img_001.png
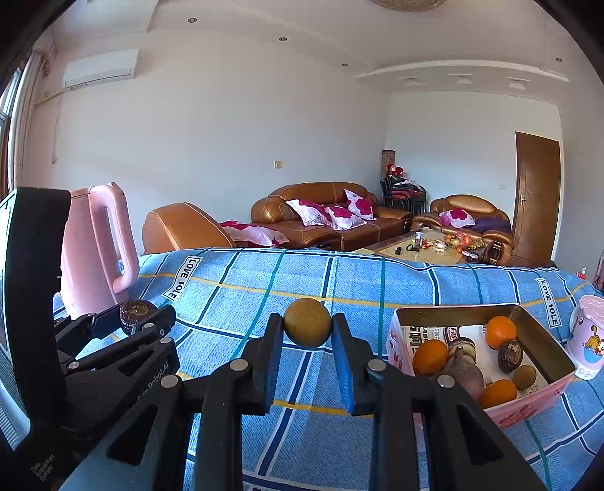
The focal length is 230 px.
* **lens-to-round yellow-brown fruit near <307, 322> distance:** 0.4 ft.
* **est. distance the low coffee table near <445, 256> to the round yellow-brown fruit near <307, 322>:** 5.4 ft.
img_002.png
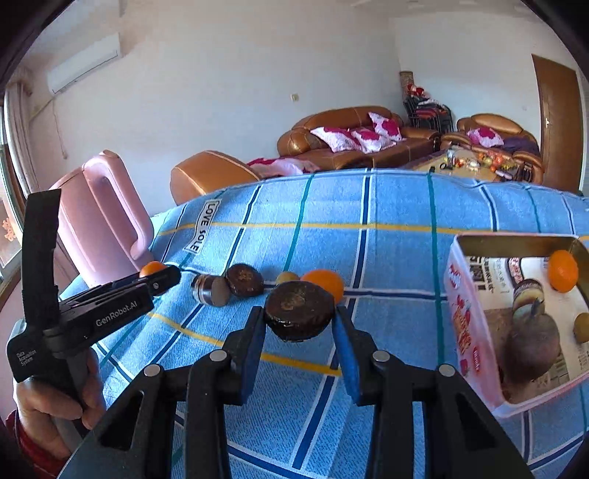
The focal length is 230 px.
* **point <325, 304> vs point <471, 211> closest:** Point <325, 304>.
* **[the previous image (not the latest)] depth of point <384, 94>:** 11.7 ft.
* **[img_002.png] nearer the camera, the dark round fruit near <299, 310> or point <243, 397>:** Point <243, 397>.
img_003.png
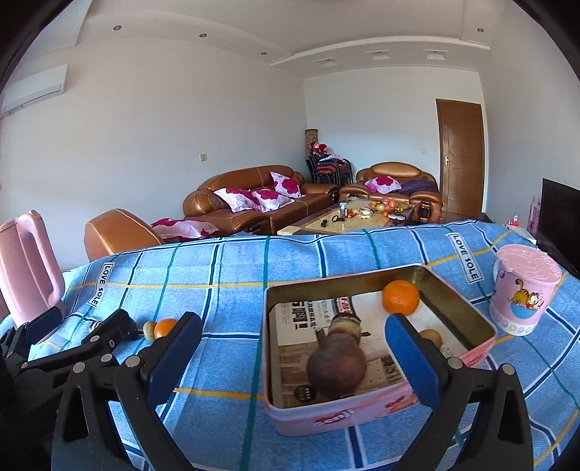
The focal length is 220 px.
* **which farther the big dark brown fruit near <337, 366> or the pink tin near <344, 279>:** The pink tin.
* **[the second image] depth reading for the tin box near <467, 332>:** 0.4 ft.
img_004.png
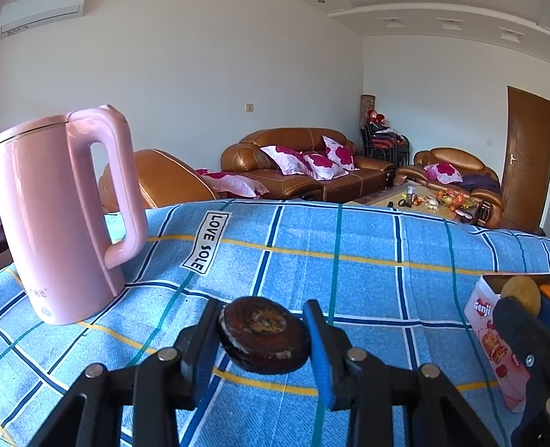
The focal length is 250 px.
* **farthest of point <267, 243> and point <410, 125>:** Point <410, 125>.
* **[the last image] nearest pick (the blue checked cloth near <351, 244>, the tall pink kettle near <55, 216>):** The tall pink kettle.
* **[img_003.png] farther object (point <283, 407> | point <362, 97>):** Point <362, 97>.
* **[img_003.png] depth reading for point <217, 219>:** 6.4 ft.
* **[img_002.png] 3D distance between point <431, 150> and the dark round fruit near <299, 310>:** 10.6 ft.
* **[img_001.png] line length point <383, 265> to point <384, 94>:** 15.9 ft.
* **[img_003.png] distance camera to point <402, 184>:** 9.9 ft.
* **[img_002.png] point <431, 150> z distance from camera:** 7.8 ft.
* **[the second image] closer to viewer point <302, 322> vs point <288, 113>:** Point <302, 322>.
